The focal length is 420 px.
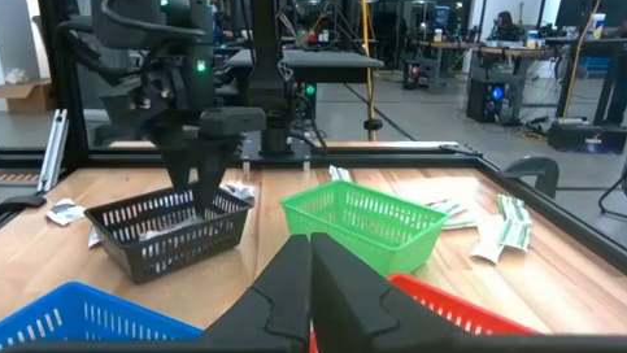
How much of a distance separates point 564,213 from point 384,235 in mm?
256

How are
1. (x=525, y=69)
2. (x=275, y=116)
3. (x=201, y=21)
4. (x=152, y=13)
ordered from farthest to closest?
(x=525, y=69) → (x=275, y=116) → (x=201, y=21) → (x=152, y=13)

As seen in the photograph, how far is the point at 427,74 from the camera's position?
442.7 cm

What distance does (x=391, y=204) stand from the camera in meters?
0.51

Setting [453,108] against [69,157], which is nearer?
[69,157]

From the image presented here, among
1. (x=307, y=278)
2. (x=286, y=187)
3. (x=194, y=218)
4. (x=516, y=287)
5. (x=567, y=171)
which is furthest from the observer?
(x=567, y=171)

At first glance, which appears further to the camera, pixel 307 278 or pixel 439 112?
pixel 439 112

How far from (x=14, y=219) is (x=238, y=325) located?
627 millimetres

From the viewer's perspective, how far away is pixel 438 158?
809mm

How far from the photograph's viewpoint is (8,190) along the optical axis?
0.73m

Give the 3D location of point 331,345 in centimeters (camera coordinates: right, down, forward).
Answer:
(0.3, 3.3, 8.2)

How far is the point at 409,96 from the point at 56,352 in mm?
4667

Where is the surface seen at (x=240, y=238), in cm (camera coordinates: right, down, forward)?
(-8.5, 7.1, 48.3)

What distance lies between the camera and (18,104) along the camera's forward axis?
12.346 feet

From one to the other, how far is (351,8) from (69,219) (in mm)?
1246

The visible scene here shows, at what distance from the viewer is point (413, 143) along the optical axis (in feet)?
2.98

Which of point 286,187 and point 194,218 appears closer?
point 194,218

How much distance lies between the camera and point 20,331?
274mm

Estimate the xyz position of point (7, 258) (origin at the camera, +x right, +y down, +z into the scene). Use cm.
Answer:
(-34.8, 9.4, 44.5)

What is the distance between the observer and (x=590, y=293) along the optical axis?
0.45m

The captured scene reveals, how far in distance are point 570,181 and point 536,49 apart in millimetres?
1200

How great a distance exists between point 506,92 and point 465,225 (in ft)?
12.05

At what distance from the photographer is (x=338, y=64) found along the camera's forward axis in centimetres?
135.4
